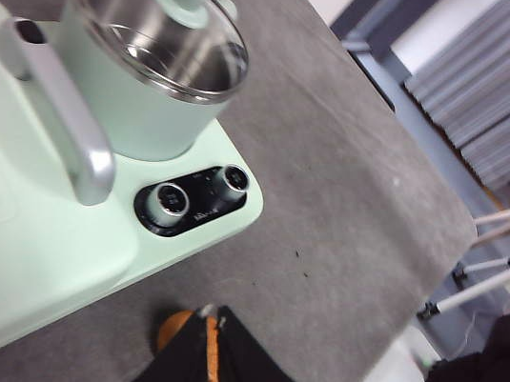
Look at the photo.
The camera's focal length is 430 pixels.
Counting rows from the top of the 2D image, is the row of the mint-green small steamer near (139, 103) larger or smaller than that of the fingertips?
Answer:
smaller
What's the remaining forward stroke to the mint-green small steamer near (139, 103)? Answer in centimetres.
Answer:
23.1 cm
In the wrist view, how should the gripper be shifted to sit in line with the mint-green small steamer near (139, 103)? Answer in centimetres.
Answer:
left: 5.6 cm; up: 3.7 cm
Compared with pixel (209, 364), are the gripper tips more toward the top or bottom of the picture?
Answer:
top
